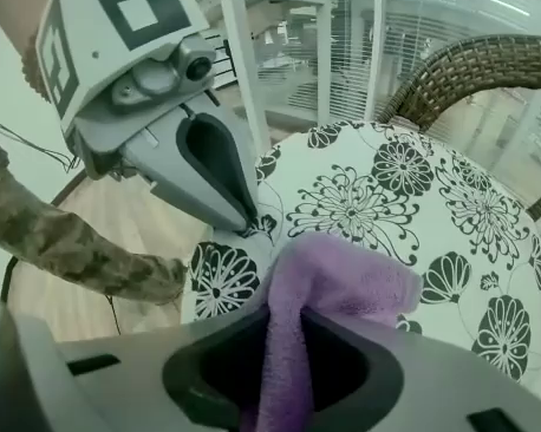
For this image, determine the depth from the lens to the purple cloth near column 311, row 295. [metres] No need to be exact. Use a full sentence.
The camera is separated from the purple cloth near column 311, row 295 by 0.11 meters.

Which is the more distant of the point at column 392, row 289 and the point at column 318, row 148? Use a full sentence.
Between the point at column 318, row 148 and the point at column 392, row 289, the one that lies farther from the camera is the point at column 318, row 148.

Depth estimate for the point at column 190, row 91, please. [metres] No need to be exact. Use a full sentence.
The scene depth at the point at column 190, row 91 is 0.11 meters.

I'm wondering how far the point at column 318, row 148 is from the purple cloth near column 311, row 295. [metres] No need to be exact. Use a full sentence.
From the purple cloth near column 311, row 295 to the point at column 318, row 148 it is 0.16 meters.

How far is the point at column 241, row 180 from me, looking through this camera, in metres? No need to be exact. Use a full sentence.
The distance from the camera to the point at column 241, row 180 comes out to 0.15 meters.

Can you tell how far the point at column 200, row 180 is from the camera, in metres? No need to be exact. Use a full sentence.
The distance from the camera to the point at column 200, row 180 comes out to 0.11 meters.

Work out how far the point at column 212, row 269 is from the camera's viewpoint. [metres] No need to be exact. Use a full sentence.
From where the picture was taken, the point at column 212, row 269 is about 0.12 meters away.

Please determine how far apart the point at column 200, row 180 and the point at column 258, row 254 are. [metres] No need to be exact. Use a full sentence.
The distance from the point at column 200, row 180 to the point at column 258, row 254 is 0.07 meters.

